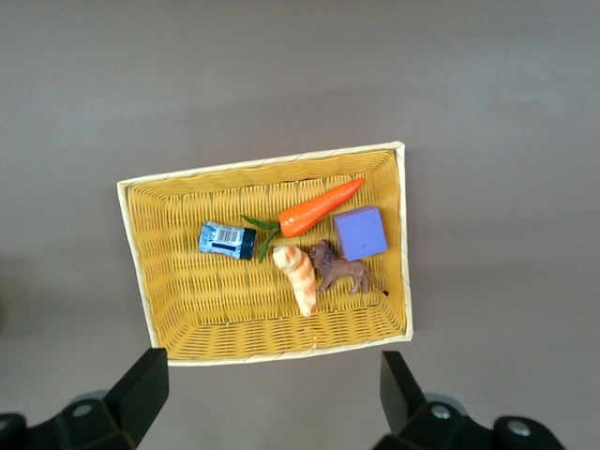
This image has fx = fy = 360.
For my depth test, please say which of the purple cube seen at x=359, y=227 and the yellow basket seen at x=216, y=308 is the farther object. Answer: The yellow basket
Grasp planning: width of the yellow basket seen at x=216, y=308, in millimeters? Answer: 380mm
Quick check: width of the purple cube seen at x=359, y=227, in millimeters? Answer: 63mm
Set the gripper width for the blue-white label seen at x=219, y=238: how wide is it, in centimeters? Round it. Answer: 4cm
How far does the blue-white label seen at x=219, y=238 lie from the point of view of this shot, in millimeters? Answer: 517mm
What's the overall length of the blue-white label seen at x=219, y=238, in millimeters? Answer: 60mm
